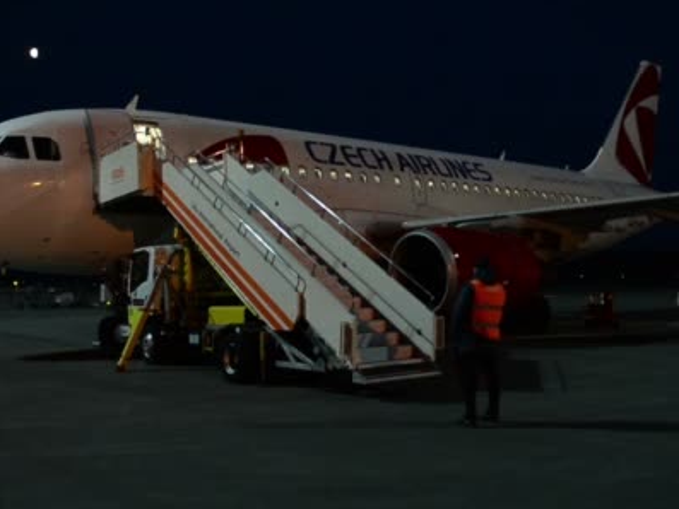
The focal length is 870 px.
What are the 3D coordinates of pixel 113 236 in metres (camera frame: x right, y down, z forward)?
(-3.37, -0.27, 13.04)

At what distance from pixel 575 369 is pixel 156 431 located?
5959 millimetres

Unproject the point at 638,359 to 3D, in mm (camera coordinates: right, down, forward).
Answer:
(4138, 1454, 11953)

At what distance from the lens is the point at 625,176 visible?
2660 centimetres

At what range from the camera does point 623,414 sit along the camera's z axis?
7.41 metres

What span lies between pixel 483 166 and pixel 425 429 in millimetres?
13514

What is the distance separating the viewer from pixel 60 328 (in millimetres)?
18791

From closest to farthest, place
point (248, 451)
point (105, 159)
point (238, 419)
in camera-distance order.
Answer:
point (248, 451), point (238, 419), point (105, 159)

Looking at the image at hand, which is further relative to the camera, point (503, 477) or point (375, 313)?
point (375, 313)

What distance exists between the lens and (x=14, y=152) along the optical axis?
12.5 meters

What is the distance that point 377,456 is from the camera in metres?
5.77

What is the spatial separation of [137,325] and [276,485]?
21.1ft

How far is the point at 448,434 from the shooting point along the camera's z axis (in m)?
6.60

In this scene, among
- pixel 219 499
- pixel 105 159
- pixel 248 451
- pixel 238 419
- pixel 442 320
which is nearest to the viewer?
pixel 219 499

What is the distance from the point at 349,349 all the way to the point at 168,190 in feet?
14.6

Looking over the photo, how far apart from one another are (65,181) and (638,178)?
19.9 metres

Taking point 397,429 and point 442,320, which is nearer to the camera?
point 397,429

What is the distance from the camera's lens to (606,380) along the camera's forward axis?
32.1 feet

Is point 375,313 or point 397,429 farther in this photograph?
point 375,313

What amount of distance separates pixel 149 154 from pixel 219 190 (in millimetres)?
1402

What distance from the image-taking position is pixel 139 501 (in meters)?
4.65

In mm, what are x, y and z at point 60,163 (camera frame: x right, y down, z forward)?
(-4021, -1320, 12603)

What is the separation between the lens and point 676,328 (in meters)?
17.9
